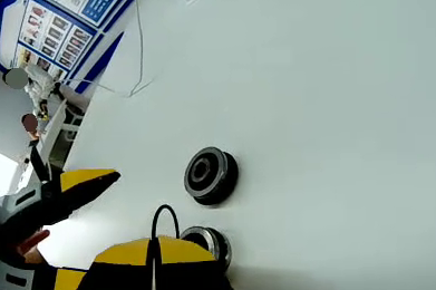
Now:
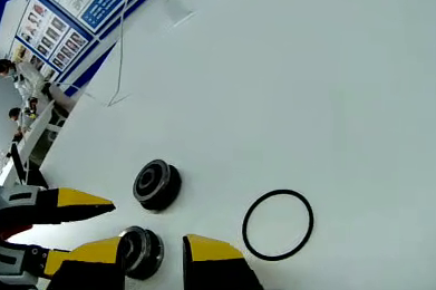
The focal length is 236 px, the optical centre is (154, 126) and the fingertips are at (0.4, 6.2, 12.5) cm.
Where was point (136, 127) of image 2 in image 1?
[169, 114]
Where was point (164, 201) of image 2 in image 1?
[223, 193]
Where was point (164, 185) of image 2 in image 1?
[223, 176]
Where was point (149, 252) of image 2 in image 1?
[218, 253]
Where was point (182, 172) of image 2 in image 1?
[237, 158]
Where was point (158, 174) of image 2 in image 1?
[214, 164]
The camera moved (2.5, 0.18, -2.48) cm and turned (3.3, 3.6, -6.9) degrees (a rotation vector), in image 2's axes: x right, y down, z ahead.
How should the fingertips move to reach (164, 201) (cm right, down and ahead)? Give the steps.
Match in image 1: (223, 193)
Lens distortion: too large to triangulate
Depth ≈ 18.6 cm
Right of the camera ≈ 0.8 cm
Down from the camera ≈ 6.1 cm
Offset = (right, down, depth) - fingertips = (0.8, 6.1, 18.6) - (0.4, 6.2, 12.5) = (0.4, -0.1, 6.1) cm
Would the fingertips close on that exact spot? no
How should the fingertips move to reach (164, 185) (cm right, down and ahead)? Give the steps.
Match in image 1: (223, 176)
Lens distortion: small
With the camera's turn undone = (223, 176) rotated by (-3.3, -3.6, 6.9) degrees = (201, 197)
Shift in x = 201 - 164 = 37 px
Pixels from centre = 201 - 154 = 47 px
Depth = (focal length × move right - pixels from centre × move ahead) / shift = (236 × 2.5 - 47 × (-2.48)) / 37 = (590 - (-116.56)) / 37 = 706.56 / 37 = 19.1 cm
Right of the camera ≈ 0.9 cm
Down from the camera ≈ 4.9 cm
Offset = (right, down, depth) - fingertips = (0.9, 4.9, 19.1) - (0.4, 6.2, 12.5) = (0.5, -1.3, 6.6) cm
Would the fingertips close on that exact spot? no
